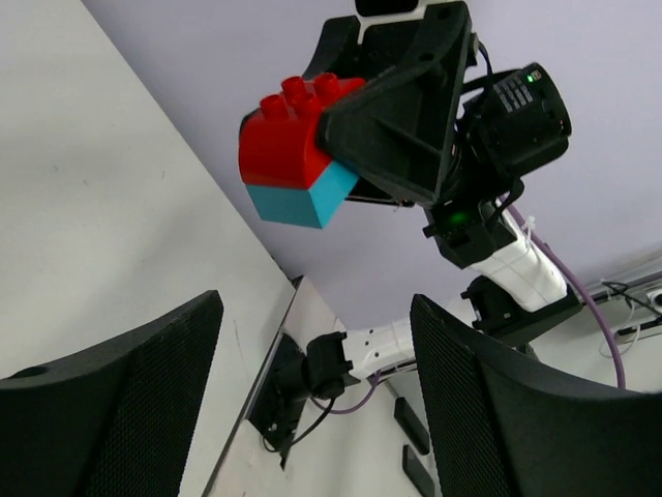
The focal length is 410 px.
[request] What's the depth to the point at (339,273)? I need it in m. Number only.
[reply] 0.881
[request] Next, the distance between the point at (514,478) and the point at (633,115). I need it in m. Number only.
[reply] 0.798
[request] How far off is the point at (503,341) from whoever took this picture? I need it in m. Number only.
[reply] 0.514
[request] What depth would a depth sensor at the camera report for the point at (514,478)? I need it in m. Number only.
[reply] 0.069
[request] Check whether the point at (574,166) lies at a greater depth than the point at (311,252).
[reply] No.
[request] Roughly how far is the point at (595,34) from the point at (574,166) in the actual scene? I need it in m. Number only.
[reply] 0.207
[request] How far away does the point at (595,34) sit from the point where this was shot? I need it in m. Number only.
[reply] 0.614
